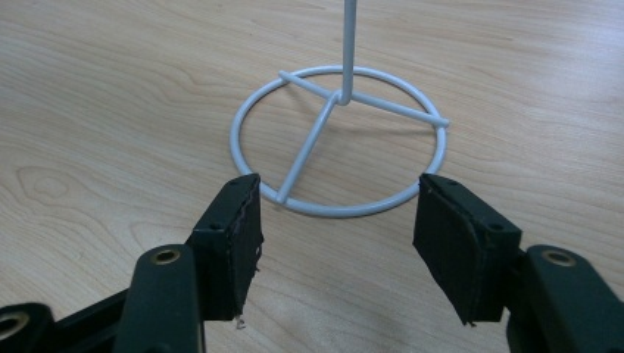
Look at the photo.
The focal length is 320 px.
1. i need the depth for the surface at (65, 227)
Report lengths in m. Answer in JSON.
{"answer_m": 0.170}
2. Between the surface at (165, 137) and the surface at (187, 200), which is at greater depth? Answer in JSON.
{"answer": "surface at (165, 137)"}
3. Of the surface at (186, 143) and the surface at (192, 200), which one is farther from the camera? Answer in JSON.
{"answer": "surface at (186, 143)"}
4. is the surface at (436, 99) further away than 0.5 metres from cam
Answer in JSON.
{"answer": false}
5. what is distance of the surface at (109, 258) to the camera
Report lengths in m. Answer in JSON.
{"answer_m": 0.157}
